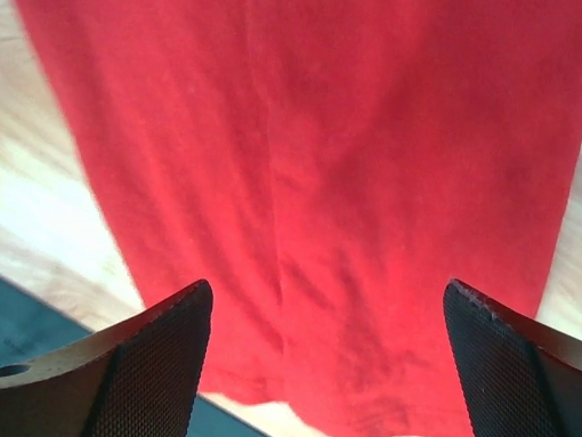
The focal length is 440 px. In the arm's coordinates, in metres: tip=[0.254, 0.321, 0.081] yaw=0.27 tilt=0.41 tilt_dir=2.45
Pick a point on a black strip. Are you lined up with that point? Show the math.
Black strip: pixel (108, 419)
Going straight down, the gripper lands at: (362, 212)
Offset right in the picture: about -0.024 m
Offset up in the picture: about 0.021 m, ignoring height (the point only appears below the landing spot because of the viewpoint)
Picture right, in the arm's axes = (cos(yaw), sin(yaw)) = (cos(0.27), sin(0.27)) = (0.964, 0.267)
Picture up, in the arm's axes = (-sin(yaw), cos(yaw)) = (-0.267, 0.964)
Move = offset right * picture right + offset up * picture up = -0.024 * (0.964, 0.267) + 0.021 * (-0.267, 0.964) = (-0.029, 0.014) m
Target = tip + move = (0.254, 0.321) + (-0.029, 0.014) = (0.225, 0.335) m
Length of the move = sqrt((-0.029)^2 + 0.014^2) = 0.032 m
Lined up (within 0.02 m)? 0.032 >= 0.02, so no
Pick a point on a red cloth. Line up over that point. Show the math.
Red cloth: pixel (348, 98)
Going straight down, the gripper lands at: (362, 212)
Offset right in the picture: about -0.007 m
Offset up in the picture: about 0.051 m
Picture right, in the arm's axes = (cos(yaw), sin(yaw)) = (cos(0.27), sin(0.27)) = (0.964, 0.267)
Picture up, in the arm's axes = (-sin(yaw), cos(yaw)) = (-0.267, 0.964)
Move = offset right * picture right + offset up * picture up = -0.007 * (0.964, 0.267) + 0.051 * (-0.267, 0.964) = (-0.020, 0.047) m
Target = tip + move = (0.254, 0.321) + (-0.020, 0.047) = (0.234, 0.368) m
Length of the move = sqrt((-0.020)^2 + 0.047^2) = 0.051 m
Lined up before moving (within 0.02 m)? 0.051 >= 0.02, so no
